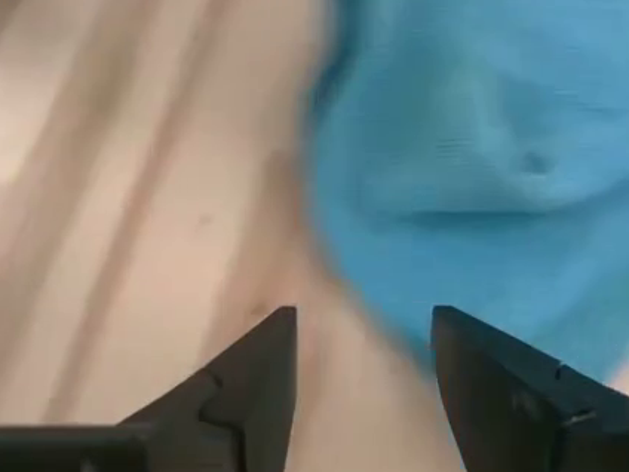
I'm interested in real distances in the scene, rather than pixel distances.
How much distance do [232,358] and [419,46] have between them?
0.164 m

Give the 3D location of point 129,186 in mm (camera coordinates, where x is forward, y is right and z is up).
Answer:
(181, -69, 19)

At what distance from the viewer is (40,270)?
17.2 cm

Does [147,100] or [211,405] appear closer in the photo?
[211,405]

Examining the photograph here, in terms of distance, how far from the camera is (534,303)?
167 mm

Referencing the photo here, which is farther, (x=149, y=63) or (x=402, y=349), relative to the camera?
(x=149, y=63)

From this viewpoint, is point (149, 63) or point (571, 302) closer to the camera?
point (571, 302)

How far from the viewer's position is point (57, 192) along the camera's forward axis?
18.1 centimetres

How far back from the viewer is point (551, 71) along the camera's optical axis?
0.637ft

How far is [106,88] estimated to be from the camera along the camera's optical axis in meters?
0.193

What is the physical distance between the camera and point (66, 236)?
176 mm

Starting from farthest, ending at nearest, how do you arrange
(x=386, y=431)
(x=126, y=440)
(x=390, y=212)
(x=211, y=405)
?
(x=390, y=212) > (x=386, y=431) > (x=211, y=405) > (x=126, y=440)

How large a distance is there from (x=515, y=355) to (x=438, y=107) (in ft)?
0.433

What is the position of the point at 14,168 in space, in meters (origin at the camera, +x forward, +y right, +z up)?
(0.184, -0.115, 0.026)

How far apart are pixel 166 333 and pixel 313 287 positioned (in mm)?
53

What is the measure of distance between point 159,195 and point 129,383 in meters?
0.067

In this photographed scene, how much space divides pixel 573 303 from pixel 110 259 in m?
0.165

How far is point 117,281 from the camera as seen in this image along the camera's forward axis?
0.171 metres

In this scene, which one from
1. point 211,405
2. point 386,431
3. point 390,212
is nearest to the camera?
point 211,405

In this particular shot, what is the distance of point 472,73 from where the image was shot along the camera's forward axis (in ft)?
0.634

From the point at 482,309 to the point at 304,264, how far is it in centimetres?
6.4

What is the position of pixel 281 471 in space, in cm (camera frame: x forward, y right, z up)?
(8.5, -0.6, -4.2)

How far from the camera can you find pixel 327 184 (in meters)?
0.181
